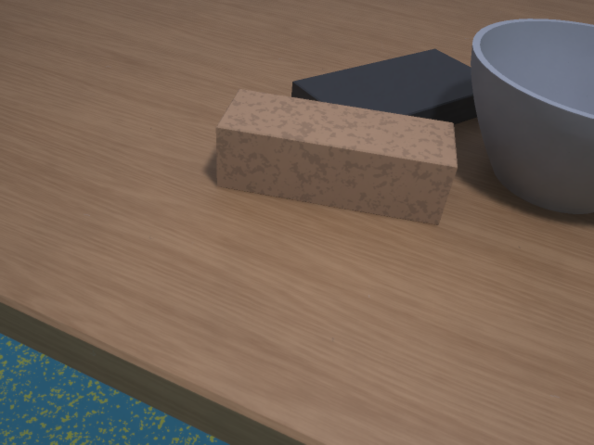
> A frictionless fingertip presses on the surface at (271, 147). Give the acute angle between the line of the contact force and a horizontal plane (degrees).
0°
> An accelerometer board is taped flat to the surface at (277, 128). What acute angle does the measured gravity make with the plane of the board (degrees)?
90°
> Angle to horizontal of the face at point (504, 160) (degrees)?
61°
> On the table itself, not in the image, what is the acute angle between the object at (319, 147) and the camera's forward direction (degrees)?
83°
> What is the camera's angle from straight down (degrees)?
50°
